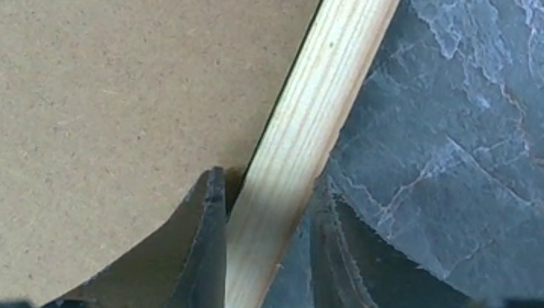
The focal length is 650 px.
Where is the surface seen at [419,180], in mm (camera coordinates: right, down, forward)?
(37, 6, 166)

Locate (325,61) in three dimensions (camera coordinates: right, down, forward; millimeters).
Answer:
(12, -21, 144)

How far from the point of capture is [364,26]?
0.142 meters

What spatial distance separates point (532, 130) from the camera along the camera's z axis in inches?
6.40

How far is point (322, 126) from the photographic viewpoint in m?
0.148

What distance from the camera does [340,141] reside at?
0.165m

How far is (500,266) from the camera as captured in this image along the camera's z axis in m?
0.170

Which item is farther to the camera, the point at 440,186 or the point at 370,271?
the point at 440,186

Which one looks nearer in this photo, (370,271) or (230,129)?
(370,271)

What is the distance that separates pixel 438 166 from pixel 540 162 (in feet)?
0.084

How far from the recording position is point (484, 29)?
0.158m

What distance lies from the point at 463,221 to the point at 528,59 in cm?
4.4

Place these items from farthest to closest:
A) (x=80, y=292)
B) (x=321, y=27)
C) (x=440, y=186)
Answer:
1. (x=440, y=186)
2. (x=321, y=27)
3. (x=80, y=292)

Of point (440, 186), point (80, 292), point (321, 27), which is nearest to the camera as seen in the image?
point (80, 292)

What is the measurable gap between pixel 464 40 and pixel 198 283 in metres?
0.103

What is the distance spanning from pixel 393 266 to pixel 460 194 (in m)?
0.082

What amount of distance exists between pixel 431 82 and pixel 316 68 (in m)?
0.034

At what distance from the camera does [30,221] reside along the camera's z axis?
16.0 cm

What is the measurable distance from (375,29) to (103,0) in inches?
2.47

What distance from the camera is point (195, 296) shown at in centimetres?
8.0

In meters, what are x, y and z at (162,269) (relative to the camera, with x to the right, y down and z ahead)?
(-0.015, 0.015, 0.089)

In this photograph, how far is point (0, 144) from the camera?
156 mm

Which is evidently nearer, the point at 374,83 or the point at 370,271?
the point at 370,271
